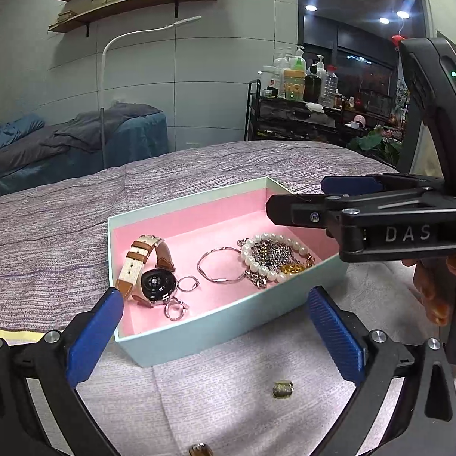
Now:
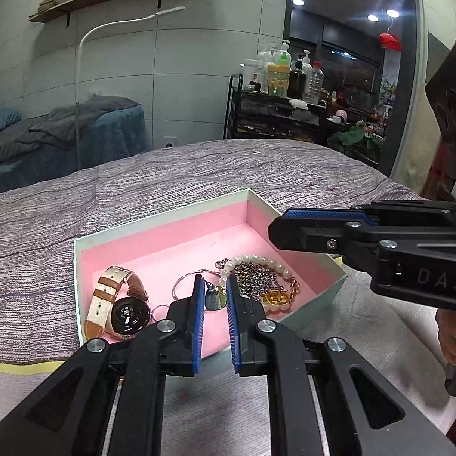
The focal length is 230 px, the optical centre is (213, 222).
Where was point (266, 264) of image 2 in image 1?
[283, 241]
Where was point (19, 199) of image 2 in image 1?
[48, 192]
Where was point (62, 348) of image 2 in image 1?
hidden
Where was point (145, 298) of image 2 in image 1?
[173, 270]
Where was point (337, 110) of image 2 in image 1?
[355, 115]
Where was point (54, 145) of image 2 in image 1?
[80, 149]
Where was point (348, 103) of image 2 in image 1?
[365, 108]
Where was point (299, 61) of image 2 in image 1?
[314, 66]
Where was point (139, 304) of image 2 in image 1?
[167, 275]
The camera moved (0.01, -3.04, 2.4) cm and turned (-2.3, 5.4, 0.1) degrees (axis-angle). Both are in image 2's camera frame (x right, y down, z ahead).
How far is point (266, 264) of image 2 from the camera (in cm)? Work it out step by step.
Same point in image 1: (283, 241)
Lens distortion: small
Without the rotation = (283, 241) rotated by (2.3, -5.4, -0.1) degrees = (260, 231)
Disparity in y = 231 - 264 = -33 px
Pixels from centre = 231 - 222 = 9 px
Depth = (focal length * move down - pixels from centre * move ahead) / disparity = (230 * (-3.04) - 9 * 2.4) / (-33) = (-699.2 - 21.6) / (-33) = -720.8 / (-33) = 21.8 cm
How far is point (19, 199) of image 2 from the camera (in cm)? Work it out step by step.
Same point in image 1: (48, 192)
Lens distortion: too large to triangulate
Depth by eye: about 33.2 cm
